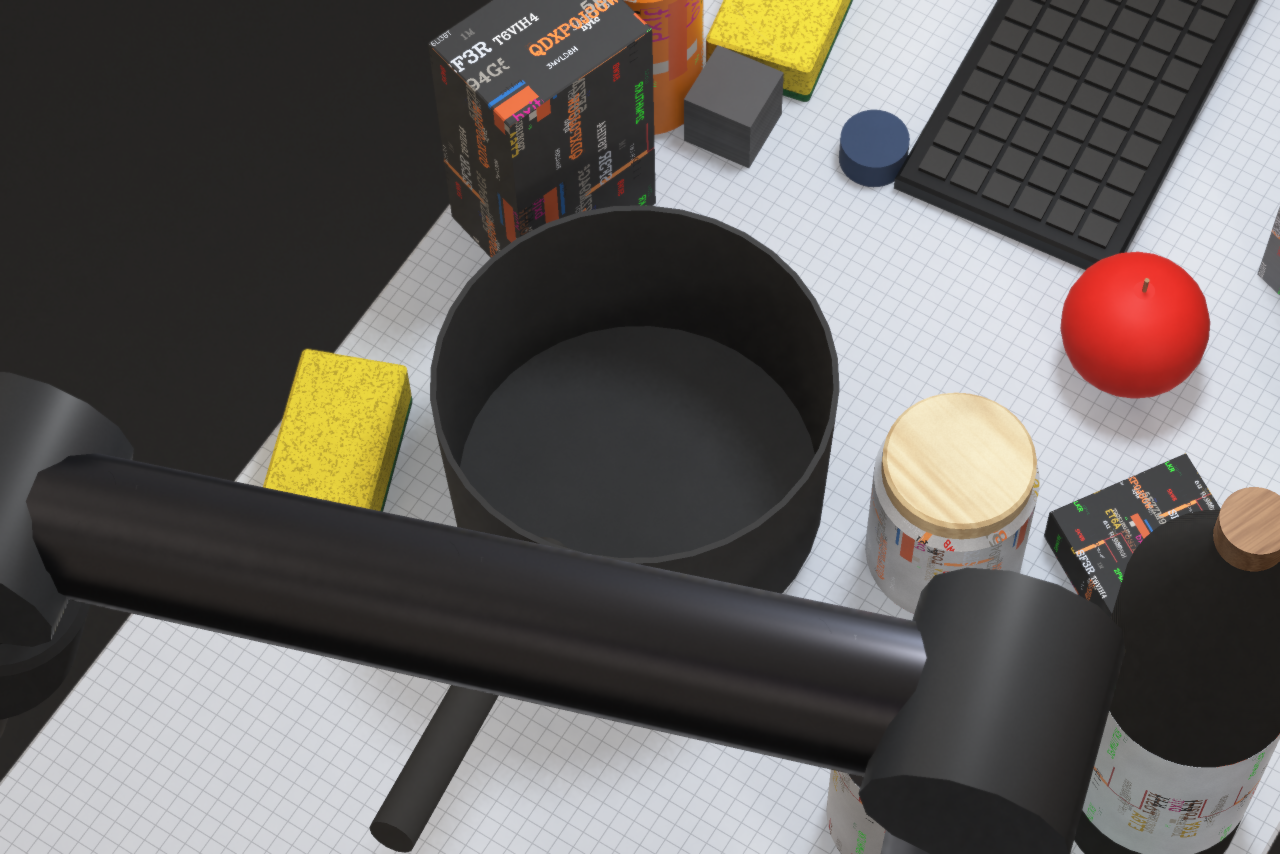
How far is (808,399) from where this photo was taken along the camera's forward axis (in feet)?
4.947

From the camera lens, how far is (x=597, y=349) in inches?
61.28

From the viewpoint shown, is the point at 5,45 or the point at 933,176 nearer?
the point at 933,176

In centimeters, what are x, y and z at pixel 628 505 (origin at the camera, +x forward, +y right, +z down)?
(151.2, -0.6, 4.1)

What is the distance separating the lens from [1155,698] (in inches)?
48.72

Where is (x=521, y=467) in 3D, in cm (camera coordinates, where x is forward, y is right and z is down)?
(152.4, -6.2, 2.1)

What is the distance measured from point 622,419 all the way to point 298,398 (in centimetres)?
17.0

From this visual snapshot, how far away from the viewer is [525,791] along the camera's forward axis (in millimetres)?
1443

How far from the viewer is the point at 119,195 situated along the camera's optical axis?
2.406 m

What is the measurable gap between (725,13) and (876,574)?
346 mm

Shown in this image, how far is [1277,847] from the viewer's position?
2124 millimetres

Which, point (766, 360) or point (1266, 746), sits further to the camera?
point (766, 360)

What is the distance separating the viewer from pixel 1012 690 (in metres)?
0.809

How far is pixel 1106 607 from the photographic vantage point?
145.4 cm

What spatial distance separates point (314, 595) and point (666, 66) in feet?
2.422

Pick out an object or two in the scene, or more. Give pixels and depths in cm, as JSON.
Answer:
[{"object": "jar", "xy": [949, 494], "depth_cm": 139.7}, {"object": "bottle", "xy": [1191, 684], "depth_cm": 121.1}]

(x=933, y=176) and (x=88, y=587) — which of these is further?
(x=933, y=176)

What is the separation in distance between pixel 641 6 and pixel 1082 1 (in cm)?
28.1
